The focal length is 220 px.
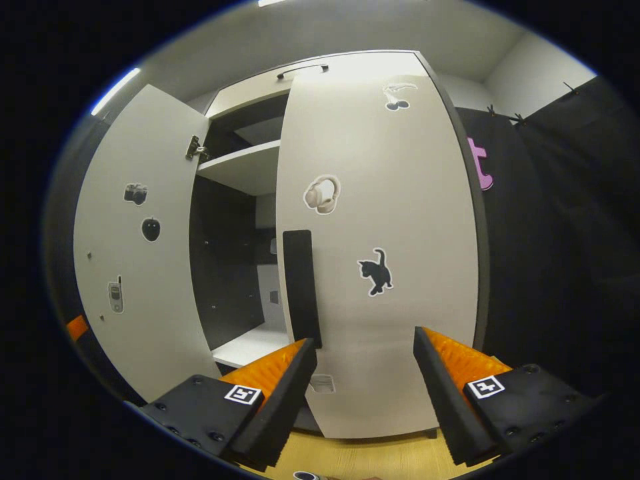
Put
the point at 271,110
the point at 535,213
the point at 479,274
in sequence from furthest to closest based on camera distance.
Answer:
1. the point at 535,213
2. the point at 271,110
3. the point at 479,274

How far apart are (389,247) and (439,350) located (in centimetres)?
14.6

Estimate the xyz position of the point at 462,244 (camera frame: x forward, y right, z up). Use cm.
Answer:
(20.5, 16.2, -0.5)

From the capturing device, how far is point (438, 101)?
0.721ft

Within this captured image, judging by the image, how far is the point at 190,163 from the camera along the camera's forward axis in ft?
1.218

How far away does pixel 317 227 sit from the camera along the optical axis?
25.0 cm

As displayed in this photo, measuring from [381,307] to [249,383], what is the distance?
7.08 inches

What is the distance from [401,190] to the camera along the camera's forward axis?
227mm

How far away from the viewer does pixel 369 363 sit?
225 millimetres

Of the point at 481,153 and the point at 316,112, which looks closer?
the point at 316,112

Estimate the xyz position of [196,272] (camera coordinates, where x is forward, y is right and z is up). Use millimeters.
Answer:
(419, -283, -78)

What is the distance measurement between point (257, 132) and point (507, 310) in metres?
1.180

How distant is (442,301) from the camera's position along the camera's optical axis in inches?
8.14

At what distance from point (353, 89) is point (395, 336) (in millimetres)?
410

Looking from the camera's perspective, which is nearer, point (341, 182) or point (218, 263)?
point (341, 182)

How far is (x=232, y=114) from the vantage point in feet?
1.320

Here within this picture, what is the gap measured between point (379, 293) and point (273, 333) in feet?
1.551

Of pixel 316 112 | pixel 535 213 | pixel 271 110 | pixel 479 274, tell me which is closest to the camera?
pixel 479 274

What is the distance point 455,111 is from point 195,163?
19.92 inches

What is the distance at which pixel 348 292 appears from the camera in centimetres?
23.6

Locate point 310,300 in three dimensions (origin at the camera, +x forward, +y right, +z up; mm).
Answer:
(218, -12, -72)

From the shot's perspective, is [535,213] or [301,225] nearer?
[301,225]

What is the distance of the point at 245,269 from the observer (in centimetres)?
63.8
